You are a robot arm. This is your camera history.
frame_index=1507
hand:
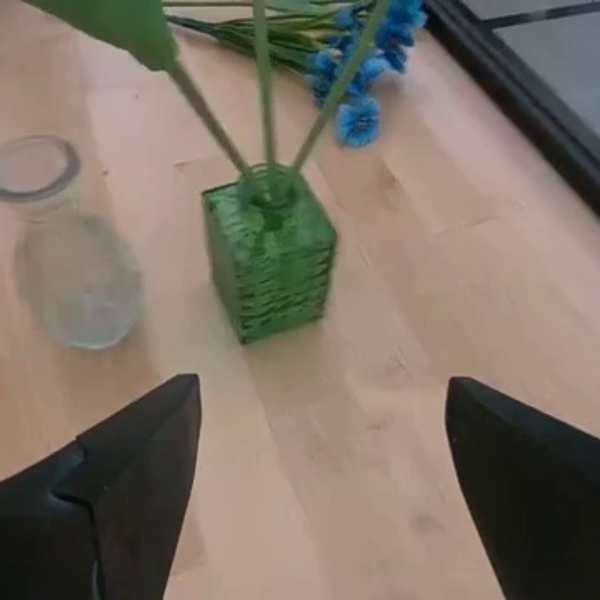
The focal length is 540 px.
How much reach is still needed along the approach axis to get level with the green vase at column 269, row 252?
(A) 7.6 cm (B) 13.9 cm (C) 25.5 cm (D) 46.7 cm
B
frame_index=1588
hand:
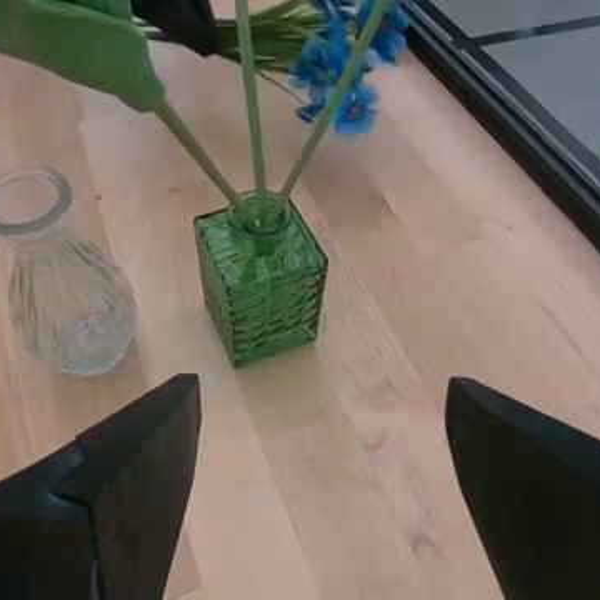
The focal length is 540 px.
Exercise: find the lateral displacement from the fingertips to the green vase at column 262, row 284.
Left: 1.8 cm
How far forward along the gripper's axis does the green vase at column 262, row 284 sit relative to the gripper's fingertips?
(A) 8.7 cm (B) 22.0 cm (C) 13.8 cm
C
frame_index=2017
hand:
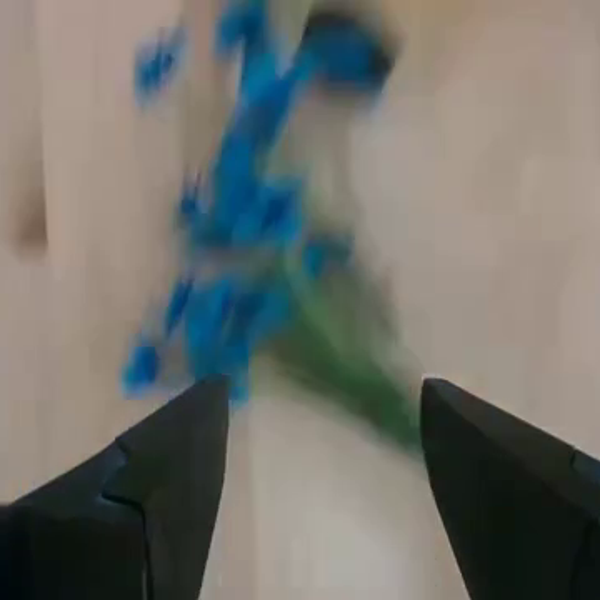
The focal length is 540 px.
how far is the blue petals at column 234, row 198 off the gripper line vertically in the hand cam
Up: 1.0 cm
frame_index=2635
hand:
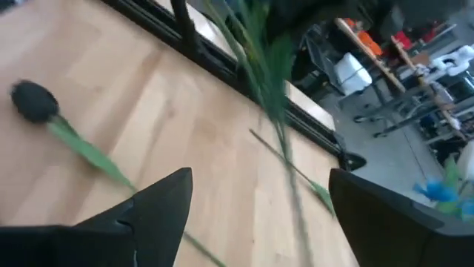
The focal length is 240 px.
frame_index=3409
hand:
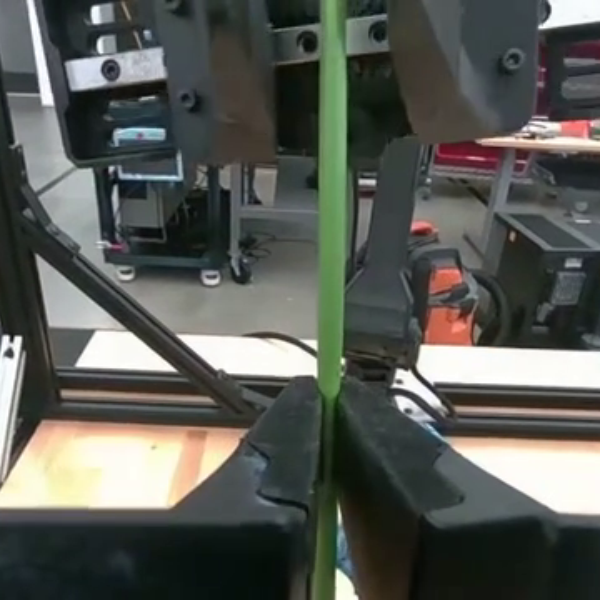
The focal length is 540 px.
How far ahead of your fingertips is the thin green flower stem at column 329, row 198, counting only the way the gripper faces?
0.8 cm
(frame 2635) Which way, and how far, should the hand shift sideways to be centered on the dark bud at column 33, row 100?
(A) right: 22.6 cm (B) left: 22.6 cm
B
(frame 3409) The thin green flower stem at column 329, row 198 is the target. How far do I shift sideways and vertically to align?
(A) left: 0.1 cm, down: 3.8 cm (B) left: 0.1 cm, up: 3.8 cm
B
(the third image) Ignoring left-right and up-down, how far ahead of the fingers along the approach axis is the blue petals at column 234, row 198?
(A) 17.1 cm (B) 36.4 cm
A
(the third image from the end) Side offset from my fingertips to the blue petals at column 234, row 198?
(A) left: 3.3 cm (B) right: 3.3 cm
A
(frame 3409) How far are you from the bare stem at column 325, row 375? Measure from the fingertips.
0.4 cm
